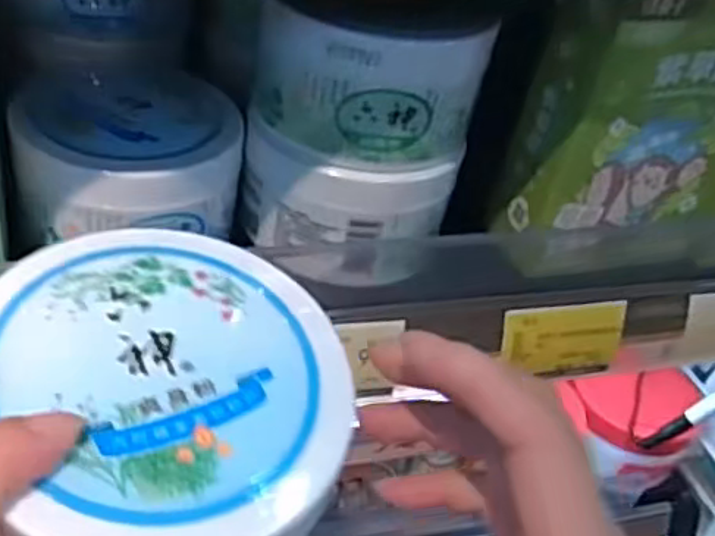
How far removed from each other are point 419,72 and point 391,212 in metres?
0.06

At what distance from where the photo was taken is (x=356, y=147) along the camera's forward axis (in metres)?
0.33

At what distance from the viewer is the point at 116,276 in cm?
21.0

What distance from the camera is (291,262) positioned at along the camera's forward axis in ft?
1.19

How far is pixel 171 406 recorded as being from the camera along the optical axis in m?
0.19

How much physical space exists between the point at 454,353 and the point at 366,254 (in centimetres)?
15.6

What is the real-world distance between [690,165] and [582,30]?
0.10 meters

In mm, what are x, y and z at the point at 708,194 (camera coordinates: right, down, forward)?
(165, -34, 419)

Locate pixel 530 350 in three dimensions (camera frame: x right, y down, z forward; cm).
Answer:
(8.1, 3.9, 40.5)

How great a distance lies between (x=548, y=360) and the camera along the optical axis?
1.360 ft

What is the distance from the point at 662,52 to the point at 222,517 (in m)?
0.27

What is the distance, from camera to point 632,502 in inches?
22.34

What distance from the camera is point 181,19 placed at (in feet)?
1.40

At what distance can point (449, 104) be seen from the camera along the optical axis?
341 mm

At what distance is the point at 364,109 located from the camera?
1.060ft

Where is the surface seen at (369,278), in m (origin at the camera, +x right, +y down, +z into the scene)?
(0.005, 0.005, 0.369)

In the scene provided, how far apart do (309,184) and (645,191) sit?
16.1 centimetres

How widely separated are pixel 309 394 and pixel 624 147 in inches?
9.09

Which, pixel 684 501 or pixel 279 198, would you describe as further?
pixel 684 501

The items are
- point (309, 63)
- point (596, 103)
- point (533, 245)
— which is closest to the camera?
point (309, 63)

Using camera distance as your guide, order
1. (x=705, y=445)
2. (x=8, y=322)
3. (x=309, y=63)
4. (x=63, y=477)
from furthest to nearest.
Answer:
1. (x=705, y=445)
2. (x=309, y=63)
3. (x=8, y=322)
4. (x=63, y=477)

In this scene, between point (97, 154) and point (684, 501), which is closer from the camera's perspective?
point (97, 154)
